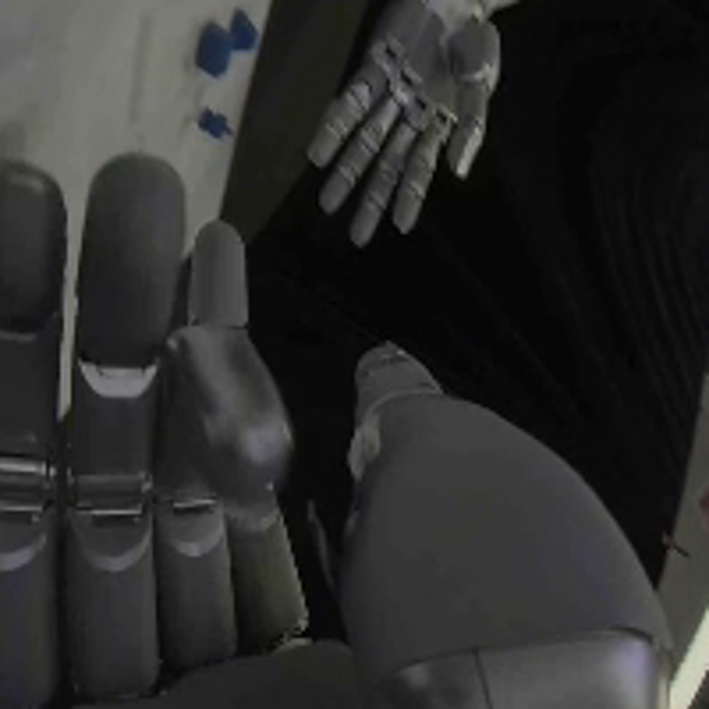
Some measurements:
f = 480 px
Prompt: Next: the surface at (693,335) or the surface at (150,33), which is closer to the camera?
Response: surface at (150,33)

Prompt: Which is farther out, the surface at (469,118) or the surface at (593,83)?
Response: surface at (593,83)

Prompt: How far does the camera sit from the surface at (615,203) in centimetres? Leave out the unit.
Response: 102.0

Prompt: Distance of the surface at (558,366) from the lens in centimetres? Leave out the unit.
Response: 101.6

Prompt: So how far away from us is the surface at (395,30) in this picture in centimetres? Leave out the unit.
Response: 34.3

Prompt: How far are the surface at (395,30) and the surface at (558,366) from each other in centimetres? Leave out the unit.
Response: 82.2

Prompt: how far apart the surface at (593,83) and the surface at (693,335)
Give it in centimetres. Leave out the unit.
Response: 62.1

